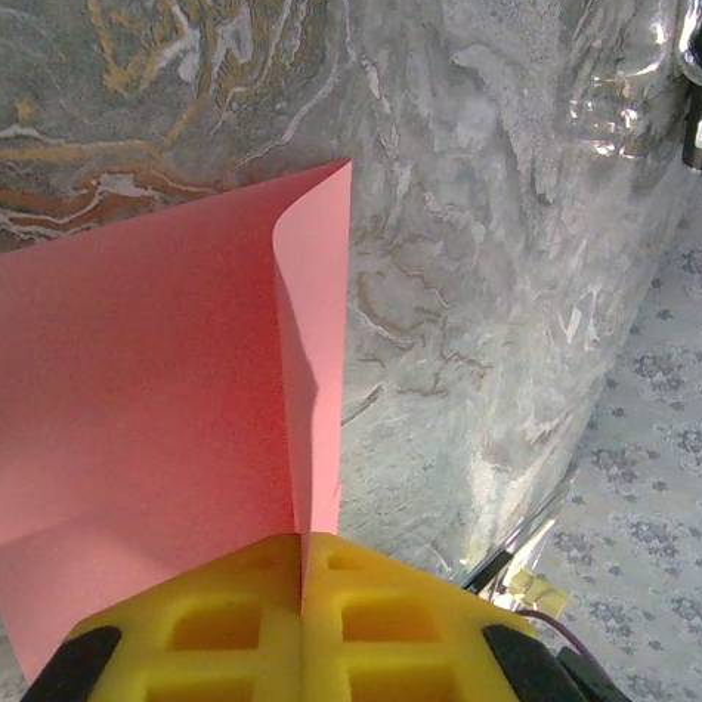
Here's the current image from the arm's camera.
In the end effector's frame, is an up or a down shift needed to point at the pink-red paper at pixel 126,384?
up

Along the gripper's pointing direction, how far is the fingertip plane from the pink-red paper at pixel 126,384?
2.3 cm

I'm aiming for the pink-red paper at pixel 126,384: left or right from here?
left

